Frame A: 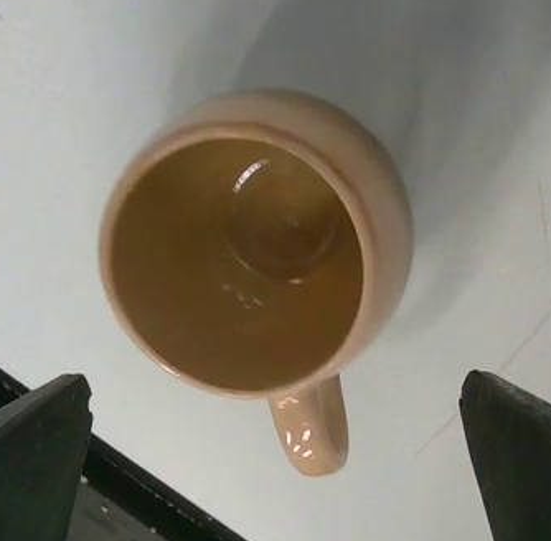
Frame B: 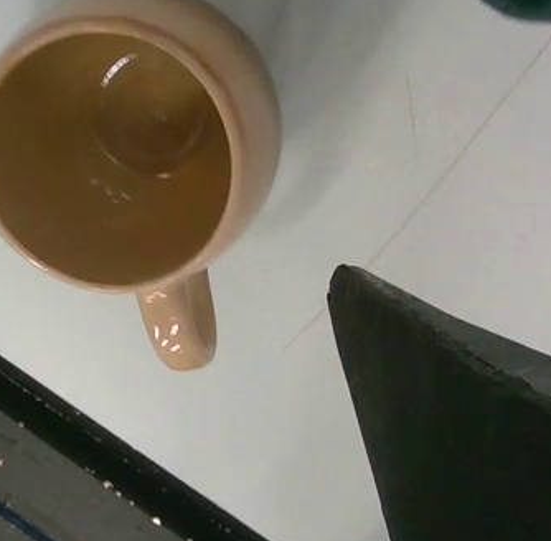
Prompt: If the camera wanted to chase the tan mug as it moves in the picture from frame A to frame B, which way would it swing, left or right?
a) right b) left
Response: b

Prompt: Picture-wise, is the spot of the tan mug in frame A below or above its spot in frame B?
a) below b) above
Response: a

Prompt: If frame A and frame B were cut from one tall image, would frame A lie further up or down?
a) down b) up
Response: b

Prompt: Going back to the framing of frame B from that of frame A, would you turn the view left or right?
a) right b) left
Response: a

